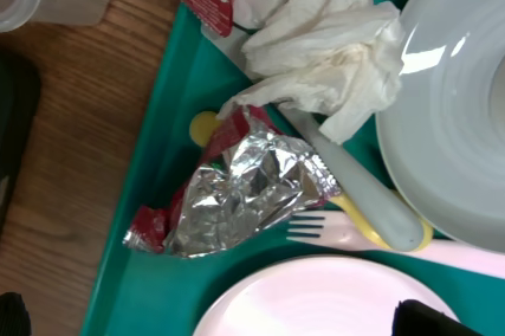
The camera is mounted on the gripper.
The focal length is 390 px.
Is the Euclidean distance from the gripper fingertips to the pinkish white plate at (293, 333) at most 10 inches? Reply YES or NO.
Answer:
YES.
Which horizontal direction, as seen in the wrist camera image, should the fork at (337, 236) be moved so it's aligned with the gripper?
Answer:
Left.
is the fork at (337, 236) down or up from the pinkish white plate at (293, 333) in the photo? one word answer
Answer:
Up.
